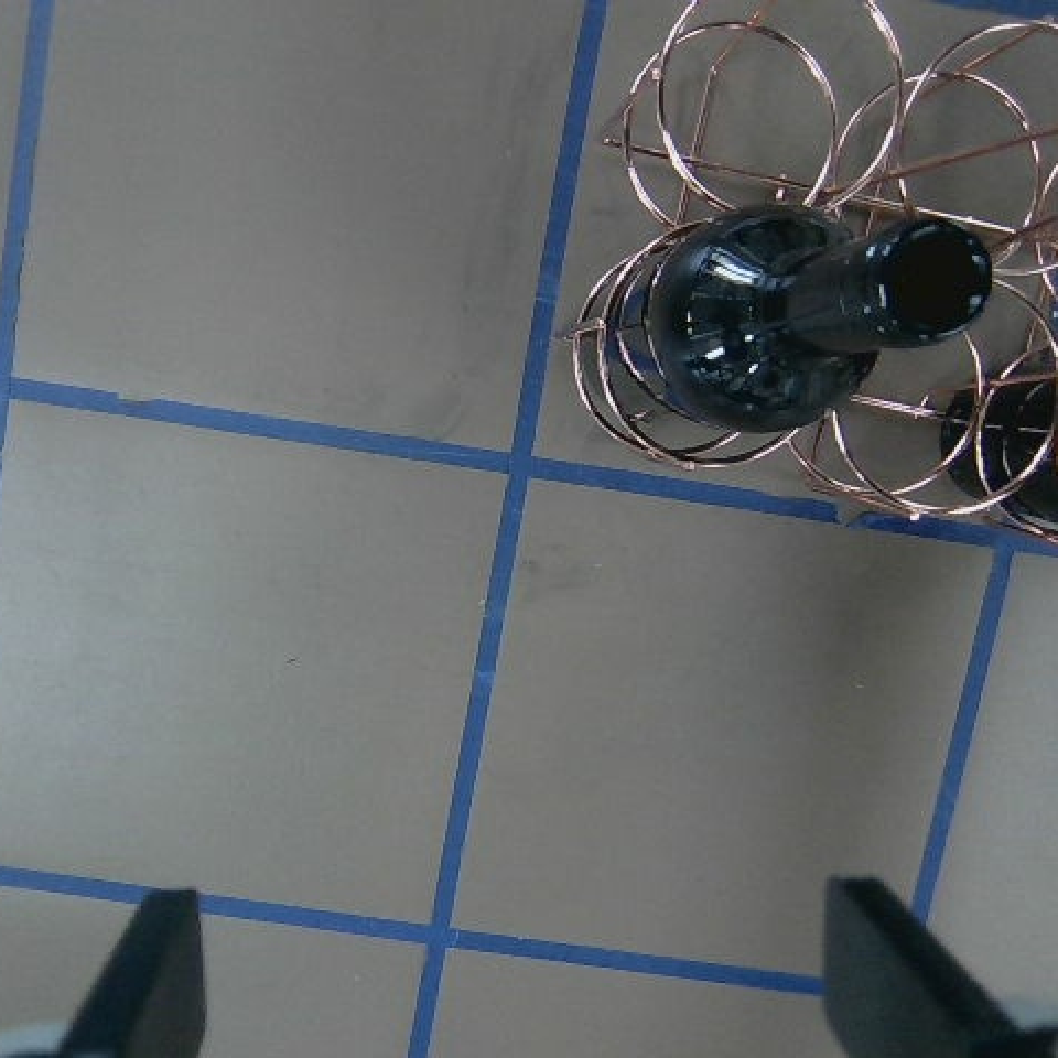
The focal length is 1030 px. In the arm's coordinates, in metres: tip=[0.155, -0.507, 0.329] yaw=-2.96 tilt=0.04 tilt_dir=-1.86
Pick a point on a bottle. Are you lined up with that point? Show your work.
Bottle: pixel (761, 320)
Spot straight below the gripper: (444, 602)
Offset right in the image ≈ 0.090 m
Offset up in the image ≈ 0.107 m
Image right, in the arm's axes = (cos(yaw), sin(yaw)) = (cos(-2.96), sin(-2.96)) = (-0.984, -0.181)
Image up, in the arm's axes = (-sin(yaw), cos(yaw)) = (0.181, -0.984)
Move = offset right * image right + offset up * image up = 0.090 * (-0.984, -0.181) + 0.107 * (0.181, -0.984) = (-0.069, -0.122) m
Target = tip + move = (0.155, -0.507) + (-0.069, -0.122) = (0.086, -0.629) m
Length of the move = sqrt((-0.069)^2 + (-0.122)^2) = 0.140 m
Lined up (within 0.02 m)? 0.140 >= 0.02, so no
